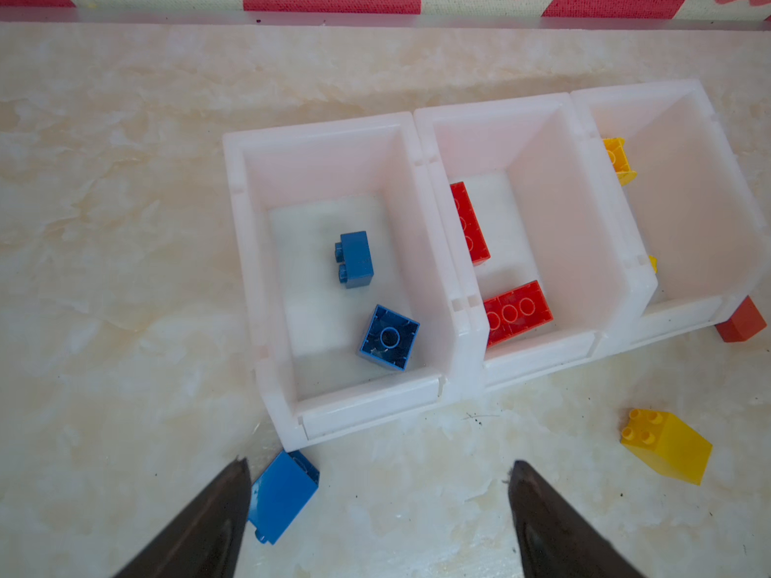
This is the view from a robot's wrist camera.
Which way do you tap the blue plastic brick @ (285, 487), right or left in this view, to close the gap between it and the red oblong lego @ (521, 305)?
right
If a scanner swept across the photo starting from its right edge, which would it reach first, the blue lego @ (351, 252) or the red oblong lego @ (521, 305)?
the red oblong lego
